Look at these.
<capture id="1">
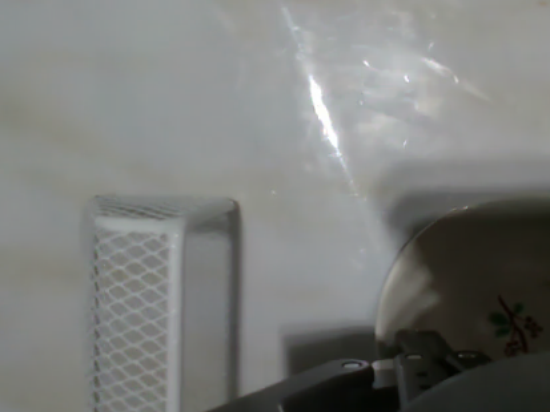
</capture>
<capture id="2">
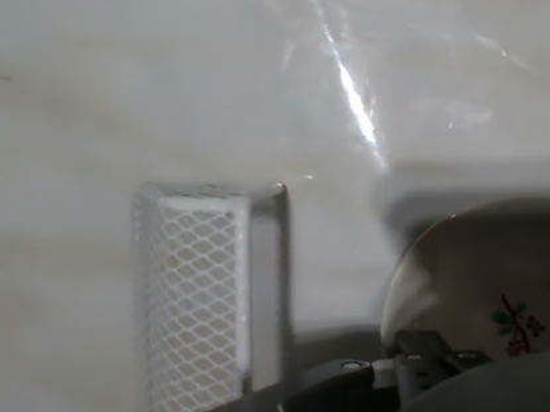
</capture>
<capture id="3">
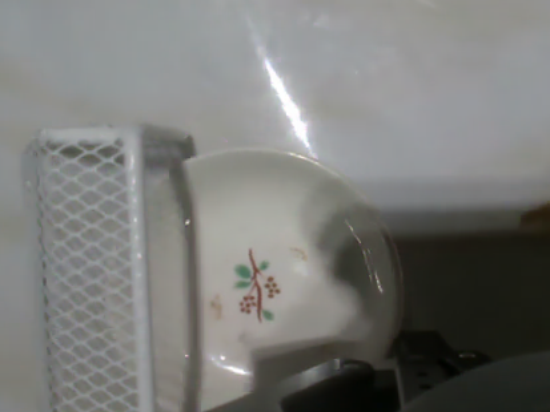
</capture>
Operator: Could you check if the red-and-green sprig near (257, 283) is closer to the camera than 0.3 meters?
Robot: Yes.
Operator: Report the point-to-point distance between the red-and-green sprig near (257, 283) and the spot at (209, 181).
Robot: About 0.042 meters.
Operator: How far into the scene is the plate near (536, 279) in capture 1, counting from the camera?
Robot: About 0.204 meters.
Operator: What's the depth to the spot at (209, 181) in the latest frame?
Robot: About 0.225 meters.
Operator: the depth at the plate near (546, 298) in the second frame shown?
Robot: About 0.204 meters.
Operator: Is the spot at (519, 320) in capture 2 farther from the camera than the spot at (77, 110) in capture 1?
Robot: No.
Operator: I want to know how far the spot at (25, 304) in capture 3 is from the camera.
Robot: About 0.233 meters.
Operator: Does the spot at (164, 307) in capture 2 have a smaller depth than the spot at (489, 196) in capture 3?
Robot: Yes.
